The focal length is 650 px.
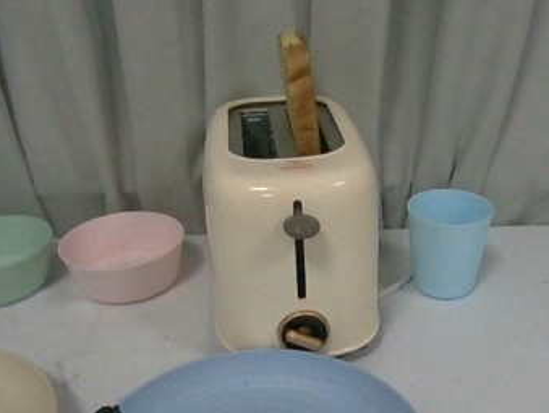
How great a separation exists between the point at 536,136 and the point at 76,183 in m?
0.469

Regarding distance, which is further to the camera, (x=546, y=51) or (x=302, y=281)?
(x=546, y=51)

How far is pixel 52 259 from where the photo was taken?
2.236ft

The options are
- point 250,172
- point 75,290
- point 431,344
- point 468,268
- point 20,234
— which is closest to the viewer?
point 250,172

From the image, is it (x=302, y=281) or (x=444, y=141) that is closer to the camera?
(x=302, y=281)

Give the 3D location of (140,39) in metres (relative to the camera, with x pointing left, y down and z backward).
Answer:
(0.118, -0.147, -0.593)

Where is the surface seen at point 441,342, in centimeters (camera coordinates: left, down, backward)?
(-14.1, 11.5, -53.1)

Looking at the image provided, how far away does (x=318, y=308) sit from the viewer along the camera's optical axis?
48.1 cm

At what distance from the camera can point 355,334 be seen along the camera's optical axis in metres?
0.496

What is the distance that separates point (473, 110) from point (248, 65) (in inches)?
8.54

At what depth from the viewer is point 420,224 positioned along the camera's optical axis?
1.874ft

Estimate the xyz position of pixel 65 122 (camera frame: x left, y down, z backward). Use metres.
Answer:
(0.203, -0.081, -0.647)

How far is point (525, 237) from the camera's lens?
2.295 feet

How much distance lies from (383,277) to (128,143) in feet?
0.941

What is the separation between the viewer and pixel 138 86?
0.617 m

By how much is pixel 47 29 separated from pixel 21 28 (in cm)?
2.3

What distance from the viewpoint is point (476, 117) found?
61.9cm

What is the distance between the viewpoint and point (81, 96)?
2.046 ft

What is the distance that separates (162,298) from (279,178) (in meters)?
0.214

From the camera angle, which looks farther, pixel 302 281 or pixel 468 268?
pixel 468 268

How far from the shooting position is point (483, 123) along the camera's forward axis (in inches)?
24.41

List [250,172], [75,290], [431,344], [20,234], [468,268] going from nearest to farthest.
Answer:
[250,172], [431,344], [468,268], [75,290], [20,234]

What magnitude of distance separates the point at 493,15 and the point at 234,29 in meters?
0.228
